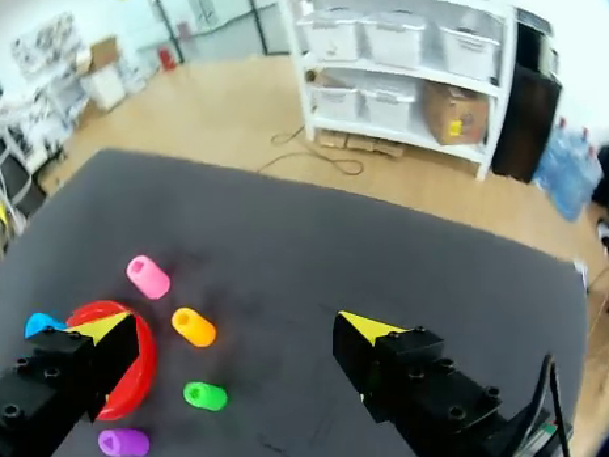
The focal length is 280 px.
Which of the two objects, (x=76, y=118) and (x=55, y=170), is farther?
(x=76, y=118)

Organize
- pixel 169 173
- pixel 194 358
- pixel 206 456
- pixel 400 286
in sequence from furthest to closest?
pixel 169 173 → pixel 400 286 → pixel 194 358 → pixel 206 456

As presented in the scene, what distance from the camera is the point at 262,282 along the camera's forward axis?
33.5 centimetres

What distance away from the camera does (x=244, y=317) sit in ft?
1.008

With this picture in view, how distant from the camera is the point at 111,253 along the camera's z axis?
38.0 cm

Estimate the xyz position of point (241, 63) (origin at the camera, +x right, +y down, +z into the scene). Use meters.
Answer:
(-0.649, -1.936, 2.770)

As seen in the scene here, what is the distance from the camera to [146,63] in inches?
122.03

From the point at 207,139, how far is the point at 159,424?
6.157ft

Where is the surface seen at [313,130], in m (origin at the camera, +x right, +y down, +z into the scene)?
(0.071, -0.589, 1.608)

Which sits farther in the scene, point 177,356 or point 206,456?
point 177,356

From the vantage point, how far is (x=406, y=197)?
51.68 inches

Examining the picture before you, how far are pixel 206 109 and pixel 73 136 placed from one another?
2.064 metres

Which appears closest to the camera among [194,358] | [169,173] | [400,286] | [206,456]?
[206,456]

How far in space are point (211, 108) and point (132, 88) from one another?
5.754 ft

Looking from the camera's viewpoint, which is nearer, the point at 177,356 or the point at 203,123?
the point at 177,356

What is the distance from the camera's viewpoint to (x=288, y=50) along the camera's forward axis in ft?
8.999

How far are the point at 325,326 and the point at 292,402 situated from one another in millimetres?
91

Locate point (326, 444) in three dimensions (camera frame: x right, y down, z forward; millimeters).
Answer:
(36, 213, 214)

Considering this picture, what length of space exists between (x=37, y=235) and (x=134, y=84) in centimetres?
339.8

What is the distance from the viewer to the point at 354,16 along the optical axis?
1018mm

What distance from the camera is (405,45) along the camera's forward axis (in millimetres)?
964

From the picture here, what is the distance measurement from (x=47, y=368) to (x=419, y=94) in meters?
1.714

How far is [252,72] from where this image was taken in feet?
8.292
